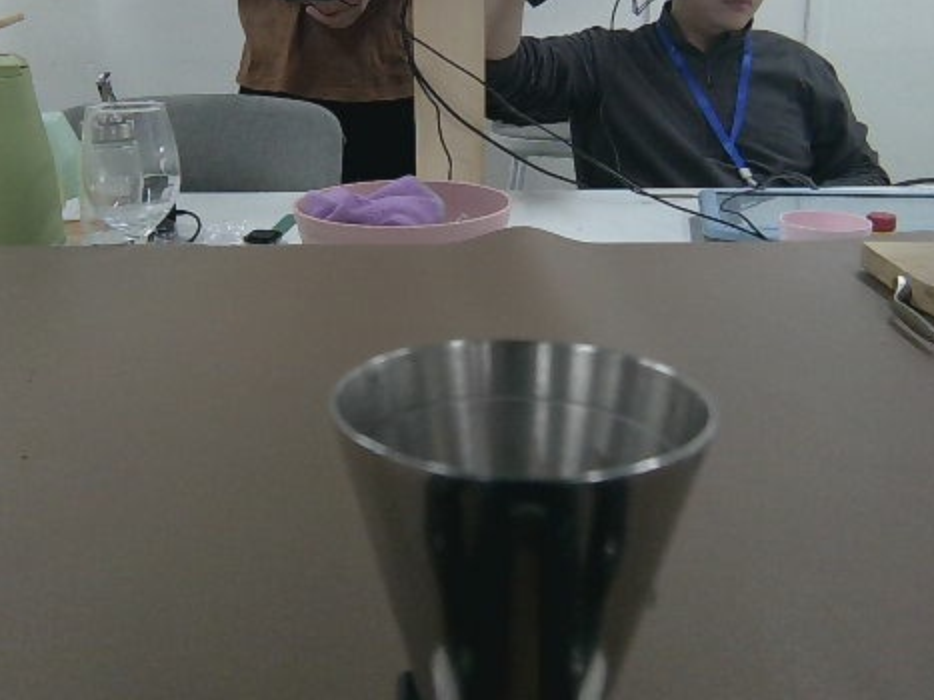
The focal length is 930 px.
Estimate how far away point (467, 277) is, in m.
0.585
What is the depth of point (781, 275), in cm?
58.2
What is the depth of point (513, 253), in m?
0.631
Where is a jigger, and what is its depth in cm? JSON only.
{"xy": [563, 435], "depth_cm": 22.3}
